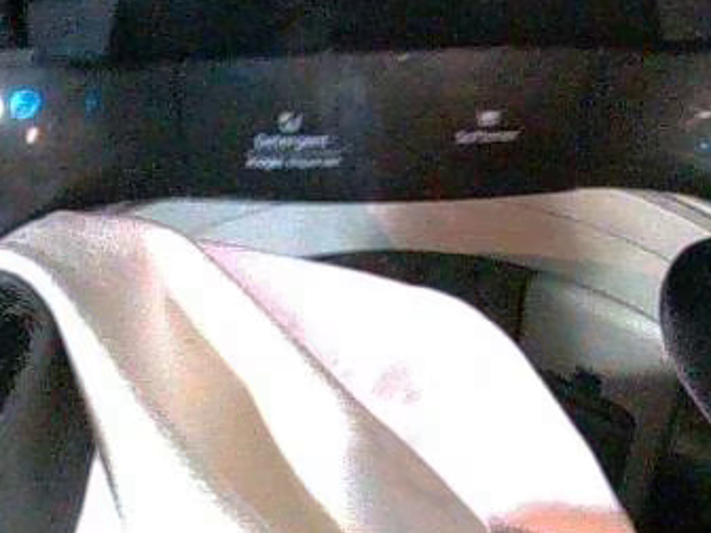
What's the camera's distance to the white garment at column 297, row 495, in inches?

3.8

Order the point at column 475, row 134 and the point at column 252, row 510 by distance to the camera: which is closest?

point at column 252, row 510

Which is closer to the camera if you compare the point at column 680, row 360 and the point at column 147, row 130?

point at column 680, row 360

